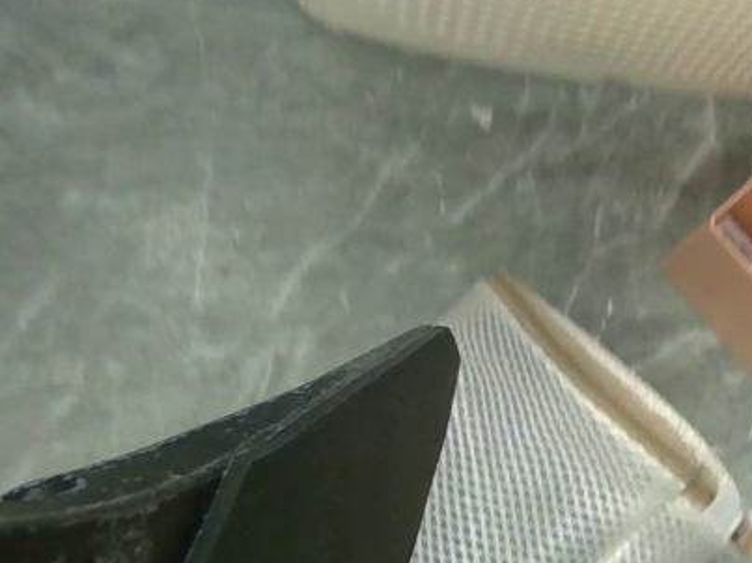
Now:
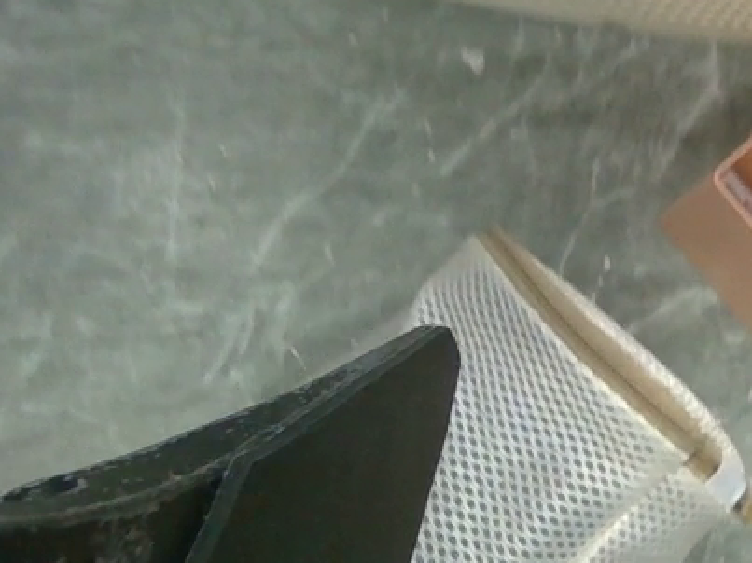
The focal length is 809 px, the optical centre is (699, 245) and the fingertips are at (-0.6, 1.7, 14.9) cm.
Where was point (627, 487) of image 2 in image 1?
[628, 515]
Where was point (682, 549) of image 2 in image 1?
out of view
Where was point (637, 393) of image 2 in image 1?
[636, 424]
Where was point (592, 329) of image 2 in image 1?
[593, 363]
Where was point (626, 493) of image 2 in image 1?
[626, 521]
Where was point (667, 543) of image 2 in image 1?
out of view
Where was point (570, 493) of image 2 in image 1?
[573, 521]
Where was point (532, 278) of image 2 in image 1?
[538, 317]
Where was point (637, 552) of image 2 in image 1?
out of view
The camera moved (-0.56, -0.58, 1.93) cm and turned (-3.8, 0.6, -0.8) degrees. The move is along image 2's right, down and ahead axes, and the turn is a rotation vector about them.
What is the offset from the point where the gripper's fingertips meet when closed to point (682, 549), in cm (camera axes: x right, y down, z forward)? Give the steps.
In image 1: out of view, so can't triangulate
Depth by eye ≈ 32.1 cm
Right of the camera = (x − centre x) × depth / focal length = (682 − 699) × 32.1 / 809 = -0.7 cm
Down from the camera = (y − centre y) × depth / focal length = (549 − 245) × 32.1 / 809 = 12.1 cm
Offset = (right, down, depth) − fingertips = (-0.7, 12.1, 32.1) − (-0.6, 1.7, 14.9) = (-0.1, 10.4, 17.2) cm
Between the fingers? no
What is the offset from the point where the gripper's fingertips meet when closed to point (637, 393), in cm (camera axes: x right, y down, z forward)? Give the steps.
In image 1: (636, 424)
Lens distortion: small
Without the rotation = (636, 424) rotated by (3.8, -0.6, 0.8) degrees = (626, 368)
Parallax in y = 368 − 393 = -25 px
Pixels from centre = 368 − 245 = 123 px
Depth = (focal length × move down − pixels from centre × move ahead) / parallax = (809 × (-0.58) − 123 × 1.93) / (-25) = (-469.22 − 237.39) / (-25) = -706.61 / (-25) = 28.3 cm
Right of the camera = (x − centre x) × depth / focal length = (637 − 699) × 28.3 / 809 = -2.2 cm
Down from the camera = (y − centre y) × depth / focal length = (393 − 245) × 28.3 / 809 = 5.2 cm
Offset = (right, down, depth) − fingertips = (-2.2, 5.2, 28.3) − (-0.6, 1.7, 14.9) = (-1.6, 3.5, 13.4) cm
Between the fingers? no
